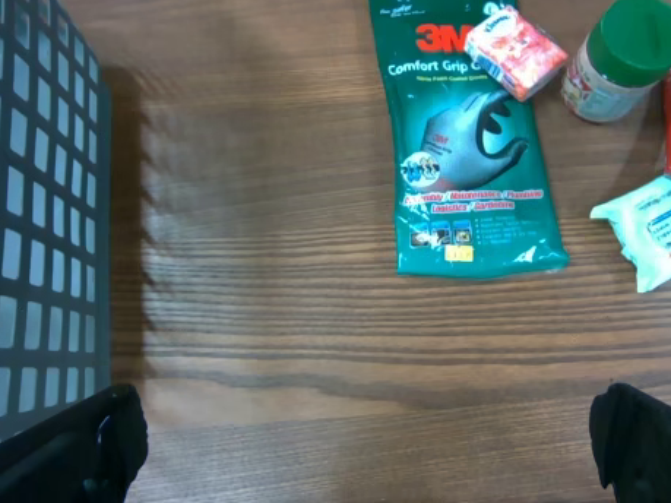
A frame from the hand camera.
<question>Moving the jar at (635,43) away from the photo's centre by pushing: which side is the pusher on, right or left?</question>
<answer>left</answer>
<question>With x increasing rightward, is the step dx from the image centre to the jar at (635,43) positive?</question>
<answer>yes</answer>
